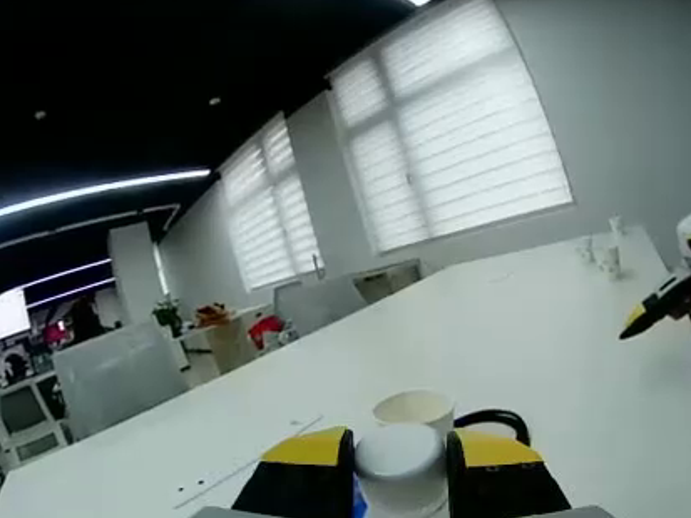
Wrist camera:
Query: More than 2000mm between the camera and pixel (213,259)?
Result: Yes
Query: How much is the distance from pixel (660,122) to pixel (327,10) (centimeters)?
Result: Approx. 253cm
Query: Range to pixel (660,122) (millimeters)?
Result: Approx. 1386mm
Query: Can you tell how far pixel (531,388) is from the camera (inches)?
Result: Approx. 16in
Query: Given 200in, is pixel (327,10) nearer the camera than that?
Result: Yes
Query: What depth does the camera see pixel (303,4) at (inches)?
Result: Approx. 86in
